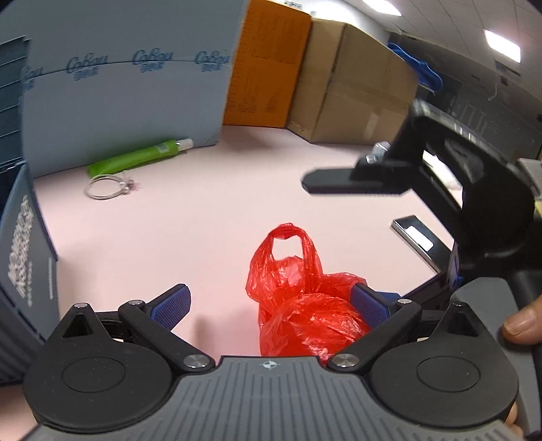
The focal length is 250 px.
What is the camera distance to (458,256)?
0.10 meters

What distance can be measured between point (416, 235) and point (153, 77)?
0.40 metres

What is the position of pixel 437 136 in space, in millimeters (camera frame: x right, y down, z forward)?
(63, -34, 76)

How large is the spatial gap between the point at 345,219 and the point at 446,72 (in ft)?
19.05

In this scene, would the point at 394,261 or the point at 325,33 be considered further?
the point at 325,33

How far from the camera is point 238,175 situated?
32.4 cm

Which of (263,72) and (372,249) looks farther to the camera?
(263,72)

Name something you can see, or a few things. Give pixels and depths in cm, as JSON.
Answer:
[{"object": "crumpled red bag", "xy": [304, 305], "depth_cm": 12.6}]

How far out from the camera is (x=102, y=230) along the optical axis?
0.19 meters

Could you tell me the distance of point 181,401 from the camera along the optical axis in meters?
0.04

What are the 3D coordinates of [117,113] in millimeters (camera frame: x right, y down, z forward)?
(-190, -143, 252)

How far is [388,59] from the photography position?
0.45 m

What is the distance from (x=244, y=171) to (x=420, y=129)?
0.28 meters

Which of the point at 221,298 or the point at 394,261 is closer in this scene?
the point at 221,298

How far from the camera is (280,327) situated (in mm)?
121

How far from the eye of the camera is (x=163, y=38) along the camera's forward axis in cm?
22.5

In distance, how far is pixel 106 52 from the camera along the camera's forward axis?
19.3 centimetres

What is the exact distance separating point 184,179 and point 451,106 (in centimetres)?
584.1
